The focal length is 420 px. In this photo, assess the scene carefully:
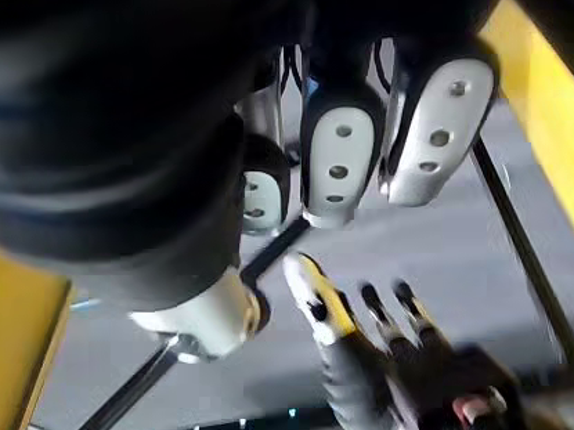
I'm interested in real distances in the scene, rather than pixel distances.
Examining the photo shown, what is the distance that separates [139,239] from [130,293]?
21 millimetres

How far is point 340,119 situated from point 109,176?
0.051 m

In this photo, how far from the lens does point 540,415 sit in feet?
0.709

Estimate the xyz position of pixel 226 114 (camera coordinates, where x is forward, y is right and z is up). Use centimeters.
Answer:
(6.0, -0.8, 1.4)

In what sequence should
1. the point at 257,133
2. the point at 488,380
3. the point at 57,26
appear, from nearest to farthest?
the point at 57,26 → the point at 257,133 → the point at 488,380

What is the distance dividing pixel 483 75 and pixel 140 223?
64mm

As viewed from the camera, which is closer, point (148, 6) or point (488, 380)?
point (148, 6)

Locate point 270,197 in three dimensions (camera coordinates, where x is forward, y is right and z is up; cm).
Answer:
(10.5, -0.4, 0.4)

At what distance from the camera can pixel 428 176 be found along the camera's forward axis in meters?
0.102

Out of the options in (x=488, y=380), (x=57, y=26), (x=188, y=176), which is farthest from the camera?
(x=488, y=380)

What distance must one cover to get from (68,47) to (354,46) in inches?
1.90

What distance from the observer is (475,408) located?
0.210m

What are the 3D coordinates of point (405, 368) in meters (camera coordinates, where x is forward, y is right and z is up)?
(0.246, 0.072, -0.093)

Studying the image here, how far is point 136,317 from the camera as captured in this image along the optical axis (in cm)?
10.1

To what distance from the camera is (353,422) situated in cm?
26.1

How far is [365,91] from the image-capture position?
8.5cm

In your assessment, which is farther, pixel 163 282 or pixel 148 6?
pixel 163 282

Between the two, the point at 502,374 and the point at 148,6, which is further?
the point at 502,374

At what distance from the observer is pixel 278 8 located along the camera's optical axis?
57 mm

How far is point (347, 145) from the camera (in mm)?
93

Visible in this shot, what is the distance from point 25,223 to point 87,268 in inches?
0.39

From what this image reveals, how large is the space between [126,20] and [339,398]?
27.1 cm

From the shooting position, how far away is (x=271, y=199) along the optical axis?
0.347 feet
